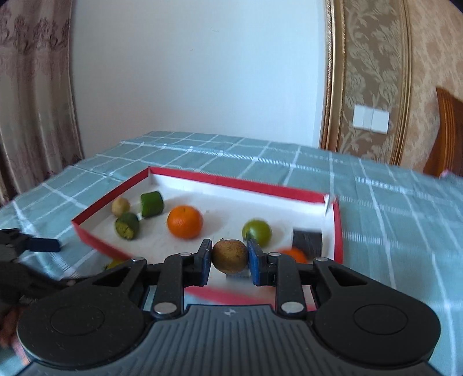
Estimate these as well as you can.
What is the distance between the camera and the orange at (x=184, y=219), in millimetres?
240 millimetres.
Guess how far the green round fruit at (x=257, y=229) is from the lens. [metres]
0.234 metres.
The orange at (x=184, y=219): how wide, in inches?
1.7 inches.
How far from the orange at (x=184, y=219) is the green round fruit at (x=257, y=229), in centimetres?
8.3 centimetres.
